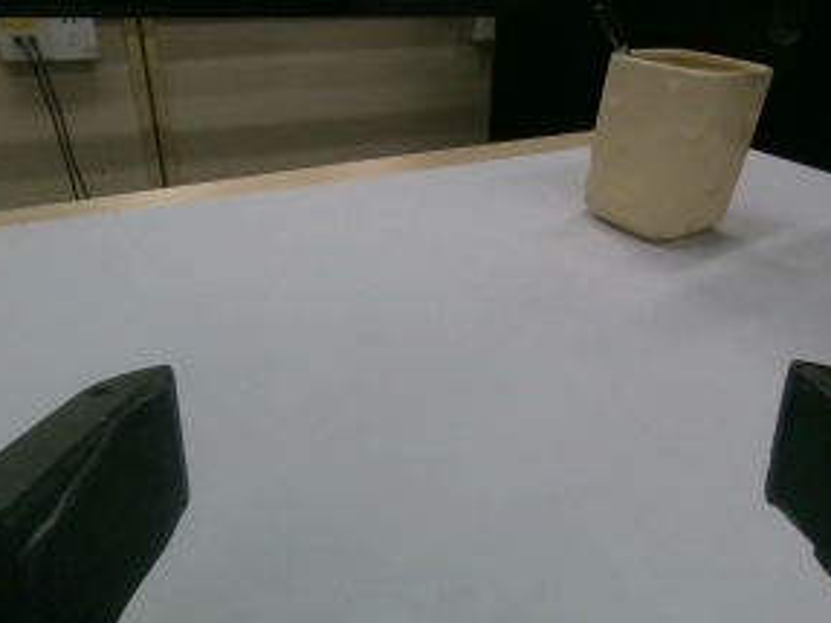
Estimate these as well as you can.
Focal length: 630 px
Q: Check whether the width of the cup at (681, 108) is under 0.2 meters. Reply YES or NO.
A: YES
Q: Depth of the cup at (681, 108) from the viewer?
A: From where the picture was taken, the cup at (681, 108) is about 374 millimeters away.
